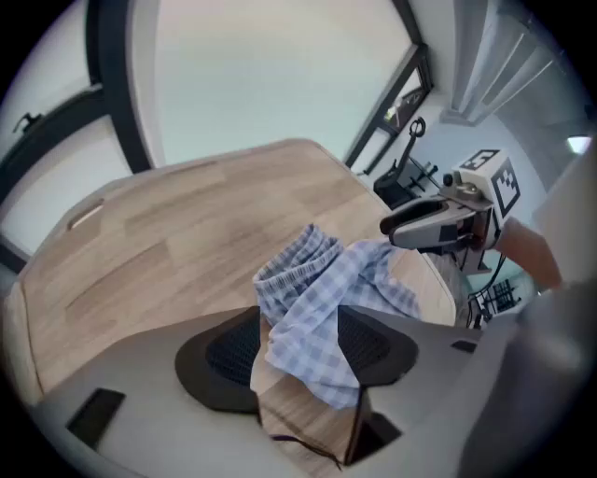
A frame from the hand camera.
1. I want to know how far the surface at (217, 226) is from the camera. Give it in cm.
19.5
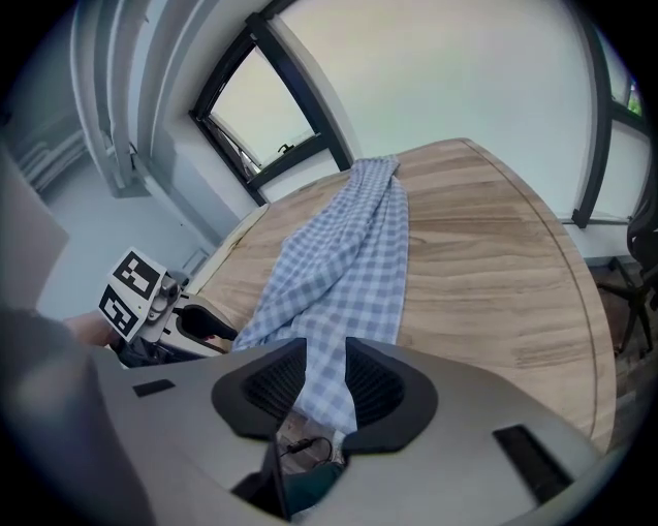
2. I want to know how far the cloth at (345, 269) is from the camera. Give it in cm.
22.2
